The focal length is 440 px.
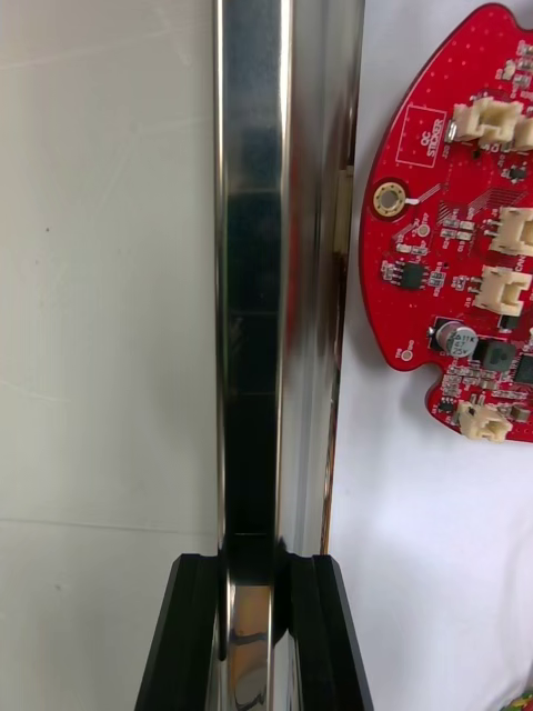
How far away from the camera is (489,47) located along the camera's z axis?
7.9cm

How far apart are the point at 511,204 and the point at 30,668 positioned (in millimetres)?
218

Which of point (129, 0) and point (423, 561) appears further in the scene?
point (423, 561)

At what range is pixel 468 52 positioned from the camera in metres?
0.080

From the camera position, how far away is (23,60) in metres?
0.100

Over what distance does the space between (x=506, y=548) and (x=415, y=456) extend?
0.039m

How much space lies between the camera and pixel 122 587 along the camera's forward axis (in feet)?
0.480

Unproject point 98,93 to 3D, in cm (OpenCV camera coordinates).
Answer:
(-3.7, -6.1, 10.1)

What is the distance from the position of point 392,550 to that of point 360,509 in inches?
0.65

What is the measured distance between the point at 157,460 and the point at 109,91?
0.096 m

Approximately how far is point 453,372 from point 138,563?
0.372 feet

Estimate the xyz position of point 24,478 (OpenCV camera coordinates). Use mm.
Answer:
(-73, 39, 137)

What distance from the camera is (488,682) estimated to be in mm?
135

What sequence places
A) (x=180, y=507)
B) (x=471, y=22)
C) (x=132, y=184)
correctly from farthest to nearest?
(x=180, y=507) → (x=132, y=184) → (x=471, y=22)

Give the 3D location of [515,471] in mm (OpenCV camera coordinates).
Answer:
(68, 30, 114)

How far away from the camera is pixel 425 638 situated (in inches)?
5.23

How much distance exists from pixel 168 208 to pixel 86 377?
0.053 meters

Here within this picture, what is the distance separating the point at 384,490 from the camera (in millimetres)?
120

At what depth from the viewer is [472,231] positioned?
9.0 cm

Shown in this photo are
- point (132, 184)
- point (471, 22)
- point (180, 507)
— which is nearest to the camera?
point (471, 22)

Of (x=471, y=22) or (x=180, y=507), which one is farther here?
(x=180, y=507)

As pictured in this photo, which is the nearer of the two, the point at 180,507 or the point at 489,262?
the point at 489,262

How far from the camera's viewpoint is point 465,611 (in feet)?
0.421
